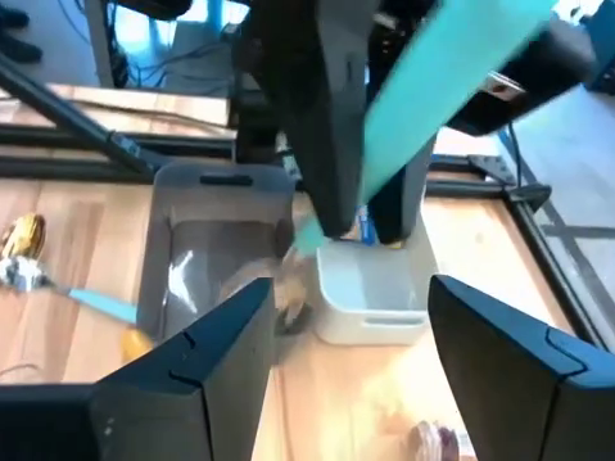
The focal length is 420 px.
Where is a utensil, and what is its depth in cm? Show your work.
Pixel: (426, 95)
Edges: (406, 52), (460, 107)
Size in pixels = √((460 - 406)² + (107 - 52)²) = 77 px
Physical size ≈ 1.8 cm
Distance = focal length × physical size / size in pixels = 420 × 1.8 / 77 = 9.8 cm
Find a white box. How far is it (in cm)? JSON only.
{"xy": [369, 289], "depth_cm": 46.7}
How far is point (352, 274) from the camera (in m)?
0.476
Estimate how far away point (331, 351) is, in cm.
41.5
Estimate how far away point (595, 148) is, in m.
2.493
